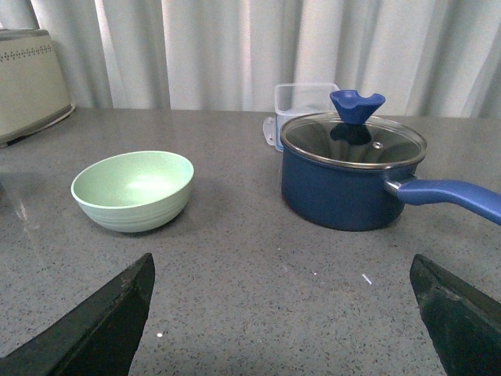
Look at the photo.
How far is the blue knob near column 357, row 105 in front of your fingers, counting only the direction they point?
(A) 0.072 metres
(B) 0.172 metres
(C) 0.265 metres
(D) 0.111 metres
(C) 0.265 metres
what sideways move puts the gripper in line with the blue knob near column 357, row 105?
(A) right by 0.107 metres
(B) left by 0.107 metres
(A) right by 0.107 metres
